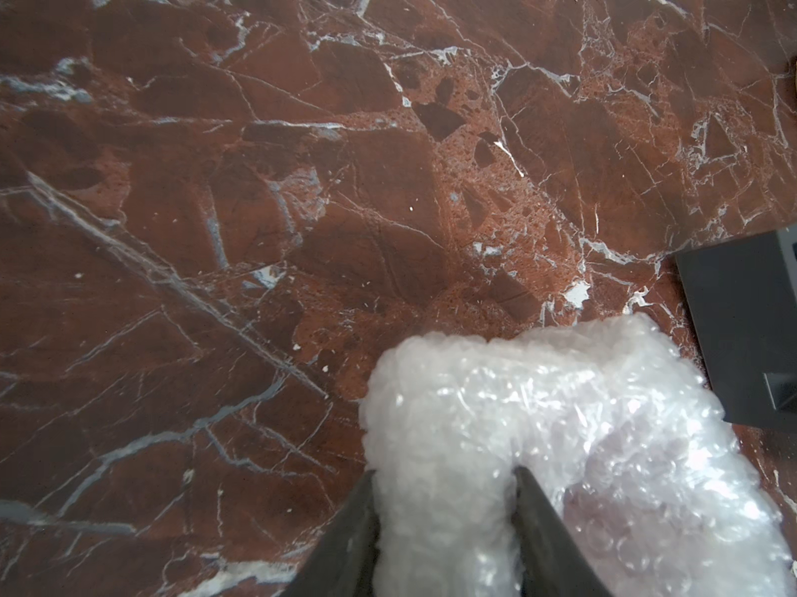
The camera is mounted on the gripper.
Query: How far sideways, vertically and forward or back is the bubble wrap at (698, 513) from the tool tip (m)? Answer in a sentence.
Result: Travel 0.07 meters right, 0.01 meters down and 0.00 meters back.
